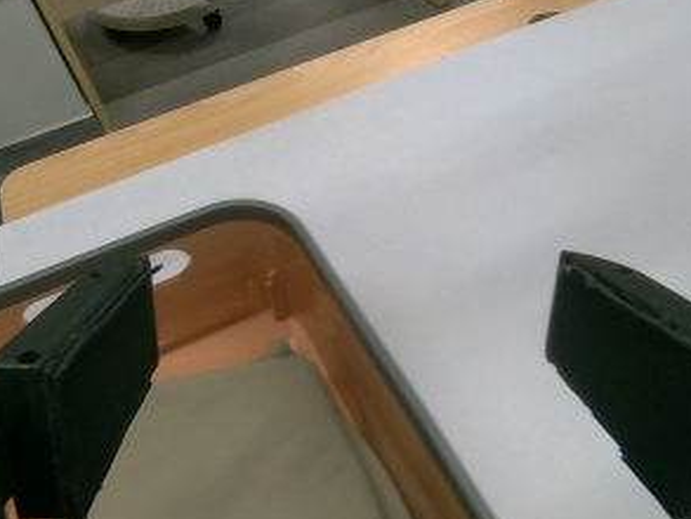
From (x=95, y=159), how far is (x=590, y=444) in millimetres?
424

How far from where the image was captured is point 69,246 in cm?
34.7

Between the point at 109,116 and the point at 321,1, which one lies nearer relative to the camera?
the point at 109,116

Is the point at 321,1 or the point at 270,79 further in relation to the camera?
the point at 321,1

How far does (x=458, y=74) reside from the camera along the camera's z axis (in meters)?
0.448

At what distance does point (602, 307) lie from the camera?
0.087 metres

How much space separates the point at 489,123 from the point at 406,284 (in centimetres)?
16.8

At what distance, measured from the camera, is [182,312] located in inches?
10.97

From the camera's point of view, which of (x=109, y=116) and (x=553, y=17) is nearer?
(x=553, y=17)

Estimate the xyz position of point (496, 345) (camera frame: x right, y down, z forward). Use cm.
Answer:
(8.3, 4.8, 29.2)

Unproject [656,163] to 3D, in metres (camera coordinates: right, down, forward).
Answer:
(0.215, -0.067, 0.373)

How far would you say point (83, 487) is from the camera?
0.065 meters

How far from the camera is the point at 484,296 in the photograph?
313 millimetres

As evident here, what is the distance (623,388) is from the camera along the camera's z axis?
84 millimetres

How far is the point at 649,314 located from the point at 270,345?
0.715 feet

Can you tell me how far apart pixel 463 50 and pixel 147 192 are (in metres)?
0.306

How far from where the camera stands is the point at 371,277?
32.3 cm
